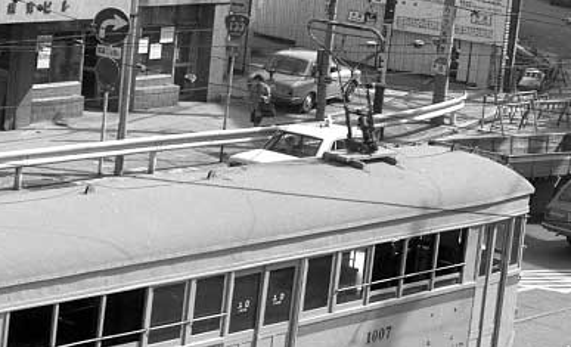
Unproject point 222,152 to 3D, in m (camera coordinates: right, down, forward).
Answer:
(-1.20, -0.39, 34.54)

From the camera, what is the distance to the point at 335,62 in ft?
150

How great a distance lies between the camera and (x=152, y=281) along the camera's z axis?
17.4 m

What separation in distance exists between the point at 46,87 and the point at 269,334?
2151 centimetres

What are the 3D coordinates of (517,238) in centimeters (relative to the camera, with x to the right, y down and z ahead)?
(293, 82, 2300)

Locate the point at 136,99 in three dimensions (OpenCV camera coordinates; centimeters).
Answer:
(-344, -171, 4216)

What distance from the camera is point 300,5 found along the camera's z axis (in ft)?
176

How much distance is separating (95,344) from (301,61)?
29.0m

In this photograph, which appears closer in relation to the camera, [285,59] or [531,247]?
[531,247]

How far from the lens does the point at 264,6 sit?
5452cm

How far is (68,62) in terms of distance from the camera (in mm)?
40011

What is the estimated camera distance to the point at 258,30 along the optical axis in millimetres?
55140

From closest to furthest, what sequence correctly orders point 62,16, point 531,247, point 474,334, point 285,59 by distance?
point 474,334
point 531,247
point 62,16
point 285,59

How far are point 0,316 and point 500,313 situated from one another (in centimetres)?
856

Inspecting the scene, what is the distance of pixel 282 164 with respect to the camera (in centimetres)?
2052

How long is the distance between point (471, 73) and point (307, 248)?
108 feet

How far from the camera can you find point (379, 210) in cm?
2032

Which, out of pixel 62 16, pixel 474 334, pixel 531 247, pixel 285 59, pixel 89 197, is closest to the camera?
pixel 89 197

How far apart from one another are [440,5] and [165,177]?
100ft

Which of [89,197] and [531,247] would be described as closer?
[89,197]

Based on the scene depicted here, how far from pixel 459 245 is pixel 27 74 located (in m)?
18.7

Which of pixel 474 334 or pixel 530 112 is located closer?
pixel 474 334

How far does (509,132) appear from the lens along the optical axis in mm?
41398
